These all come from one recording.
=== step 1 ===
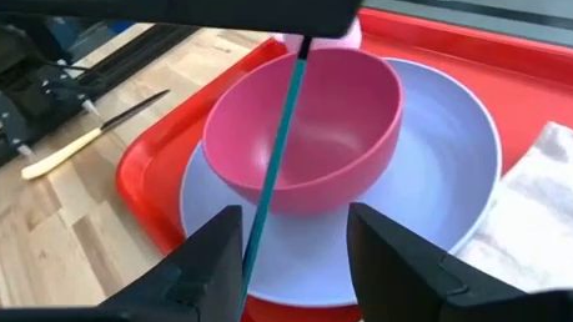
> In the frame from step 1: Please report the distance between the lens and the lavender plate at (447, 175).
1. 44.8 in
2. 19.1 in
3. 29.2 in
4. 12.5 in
4
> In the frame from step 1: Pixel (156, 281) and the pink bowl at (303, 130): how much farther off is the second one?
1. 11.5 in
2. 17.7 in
1
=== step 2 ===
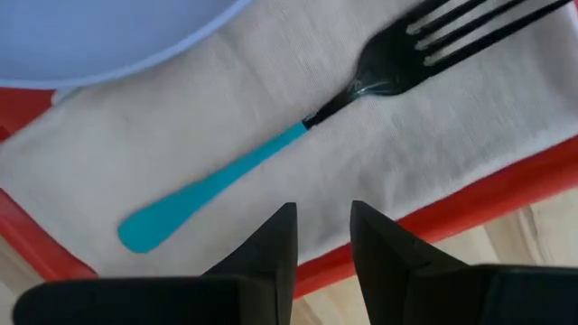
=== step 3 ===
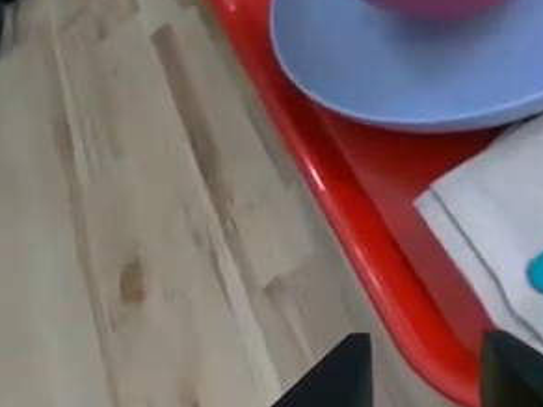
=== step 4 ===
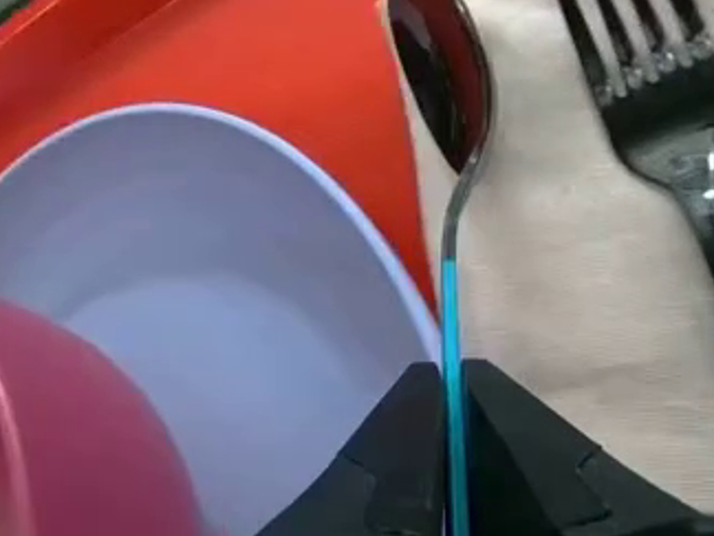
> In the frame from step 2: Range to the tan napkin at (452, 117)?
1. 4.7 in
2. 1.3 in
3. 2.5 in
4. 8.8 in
1
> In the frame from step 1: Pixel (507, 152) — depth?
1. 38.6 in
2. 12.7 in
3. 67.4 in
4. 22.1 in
2
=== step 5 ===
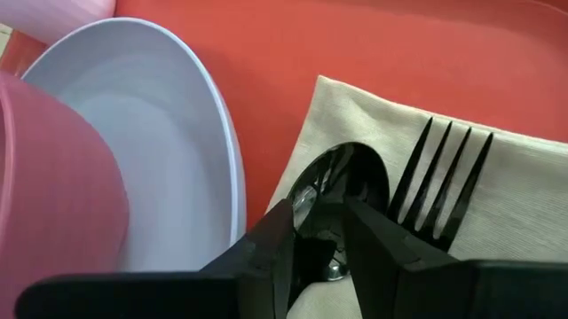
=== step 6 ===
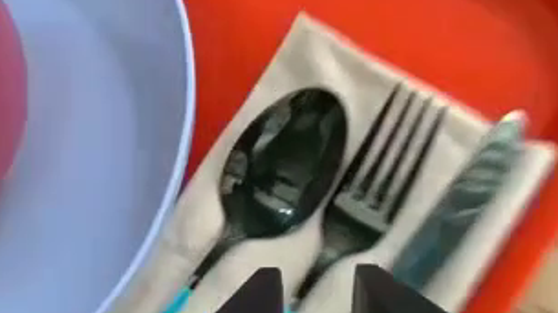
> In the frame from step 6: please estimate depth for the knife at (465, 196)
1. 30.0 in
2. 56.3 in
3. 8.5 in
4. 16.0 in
3
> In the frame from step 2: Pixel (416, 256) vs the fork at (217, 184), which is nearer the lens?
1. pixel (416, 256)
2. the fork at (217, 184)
1
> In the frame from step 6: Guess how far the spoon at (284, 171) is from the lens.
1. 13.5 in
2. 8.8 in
2
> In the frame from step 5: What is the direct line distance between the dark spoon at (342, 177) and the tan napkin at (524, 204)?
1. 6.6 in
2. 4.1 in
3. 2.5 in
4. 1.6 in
3
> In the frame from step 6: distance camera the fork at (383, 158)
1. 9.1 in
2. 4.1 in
1
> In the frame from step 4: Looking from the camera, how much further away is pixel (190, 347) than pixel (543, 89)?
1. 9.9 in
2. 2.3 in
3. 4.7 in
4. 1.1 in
2
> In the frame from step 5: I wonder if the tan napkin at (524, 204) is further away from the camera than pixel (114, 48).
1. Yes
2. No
2
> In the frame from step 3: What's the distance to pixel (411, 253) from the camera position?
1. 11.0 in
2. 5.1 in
1
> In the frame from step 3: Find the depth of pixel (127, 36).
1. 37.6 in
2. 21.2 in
2
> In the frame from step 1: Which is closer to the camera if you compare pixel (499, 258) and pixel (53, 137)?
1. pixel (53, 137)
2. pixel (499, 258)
2
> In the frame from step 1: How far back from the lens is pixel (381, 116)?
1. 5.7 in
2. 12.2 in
2
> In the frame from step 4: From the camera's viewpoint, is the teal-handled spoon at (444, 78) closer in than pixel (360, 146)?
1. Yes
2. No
1
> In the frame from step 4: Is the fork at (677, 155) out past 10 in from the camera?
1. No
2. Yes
1
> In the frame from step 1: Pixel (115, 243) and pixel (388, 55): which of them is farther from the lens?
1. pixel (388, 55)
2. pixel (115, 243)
1
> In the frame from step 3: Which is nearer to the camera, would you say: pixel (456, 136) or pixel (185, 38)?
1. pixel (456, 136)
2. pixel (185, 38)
1
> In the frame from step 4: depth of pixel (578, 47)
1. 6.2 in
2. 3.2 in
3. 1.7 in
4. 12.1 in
1
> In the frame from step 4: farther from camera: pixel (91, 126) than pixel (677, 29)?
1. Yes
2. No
1
